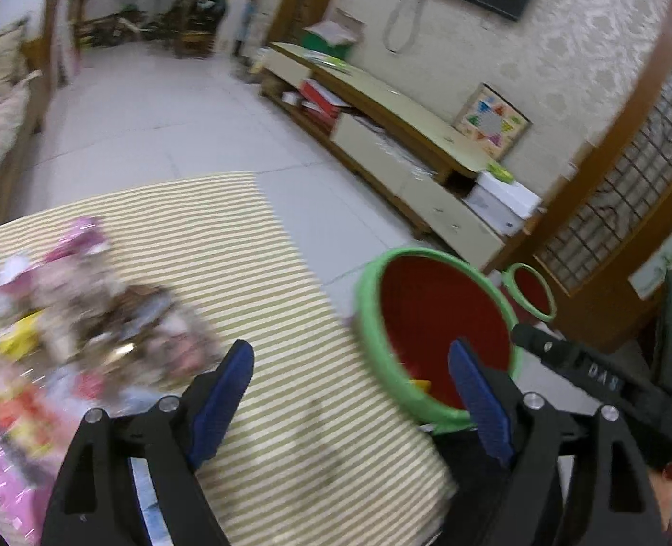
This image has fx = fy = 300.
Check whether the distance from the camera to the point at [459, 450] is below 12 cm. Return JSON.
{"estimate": false}

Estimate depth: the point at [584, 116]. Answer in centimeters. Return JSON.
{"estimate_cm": 78}

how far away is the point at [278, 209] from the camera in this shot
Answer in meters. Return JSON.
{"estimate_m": 1.07}

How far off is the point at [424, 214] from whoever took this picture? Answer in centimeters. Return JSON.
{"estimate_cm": 116}

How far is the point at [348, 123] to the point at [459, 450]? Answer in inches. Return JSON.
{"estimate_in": 52}

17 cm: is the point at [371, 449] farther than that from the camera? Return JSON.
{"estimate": true}

